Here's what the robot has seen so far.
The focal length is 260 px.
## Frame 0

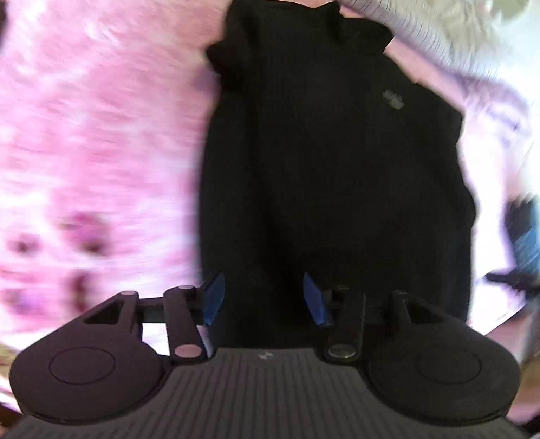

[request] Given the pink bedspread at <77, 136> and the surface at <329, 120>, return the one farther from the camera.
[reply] The surface at <329, 120> is further away.
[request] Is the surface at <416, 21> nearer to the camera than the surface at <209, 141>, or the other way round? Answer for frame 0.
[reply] The surface at <209, 141> is closest.
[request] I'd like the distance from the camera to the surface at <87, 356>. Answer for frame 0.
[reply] I'd say 4.9 cm.
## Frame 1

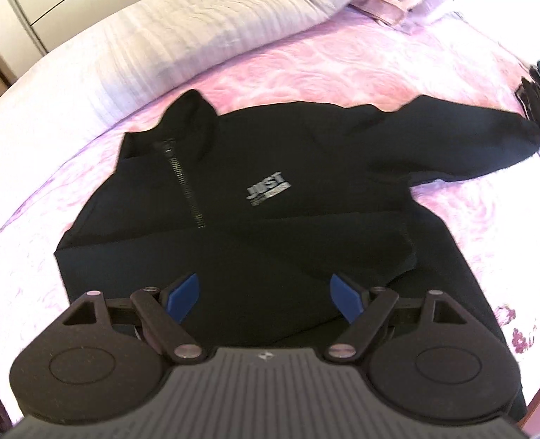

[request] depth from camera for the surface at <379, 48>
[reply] Close to 43.1 cm.
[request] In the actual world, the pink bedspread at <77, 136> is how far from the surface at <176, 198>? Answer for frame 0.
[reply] Approximately 11.7 cm.
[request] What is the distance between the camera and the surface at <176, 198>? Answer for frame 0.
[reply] Its depth is about 21.5 cm.
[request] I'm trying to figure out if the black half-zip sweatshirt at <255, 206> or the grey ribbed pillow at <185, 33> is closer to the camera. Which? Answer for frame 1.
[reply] The black half-zip sweatshirt.
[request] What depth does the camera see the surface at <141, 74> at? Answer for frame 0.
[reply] Looks like 22.1 cm.
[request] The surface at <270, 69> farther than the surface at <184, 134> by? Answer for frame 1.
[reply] That's about 5.6 cm.
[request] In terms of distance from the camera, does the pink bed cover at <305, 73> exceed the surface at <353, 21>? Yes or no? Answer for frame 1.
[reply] no
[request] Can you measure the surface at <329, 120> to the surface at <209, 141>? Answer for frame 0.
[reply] Straight line: 12.4 cm.
